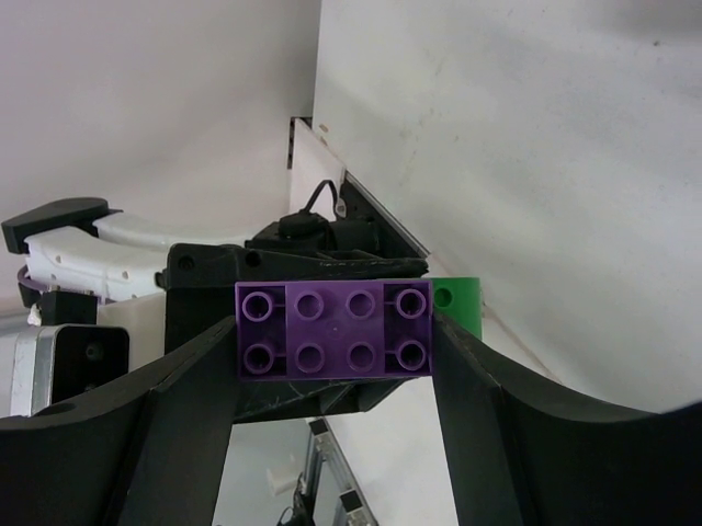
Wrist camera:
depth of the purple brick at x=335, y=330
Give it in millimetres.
roughly 137 mm
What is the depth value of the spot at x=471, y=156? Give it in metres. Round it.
roughly 0.36 m
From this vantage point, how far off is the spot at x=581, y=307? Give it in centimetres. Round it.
roughly 29 cm
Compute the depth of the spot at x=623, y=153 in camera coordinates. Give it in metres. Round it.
roughly 0.25 m
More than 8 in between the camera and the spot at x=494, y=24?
yes
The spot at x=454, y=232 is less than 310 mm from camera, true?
no
